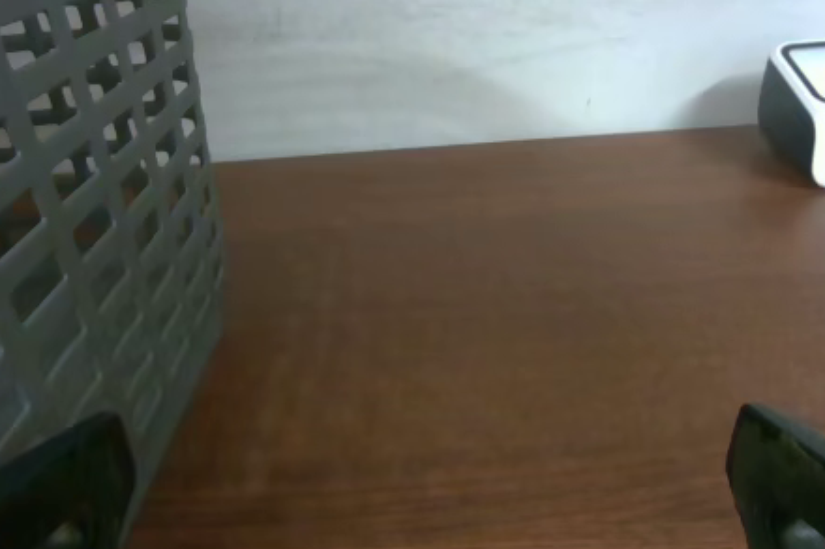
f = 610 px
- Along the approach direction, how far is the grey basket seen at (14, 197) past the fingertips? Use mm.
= 91
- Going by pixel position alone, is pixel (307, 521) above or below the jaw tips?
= below
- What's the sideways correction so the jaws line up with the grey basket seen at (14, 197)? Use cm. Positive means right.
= -12.2
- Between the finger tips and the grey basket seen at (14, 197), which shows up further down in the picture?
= the finger tips
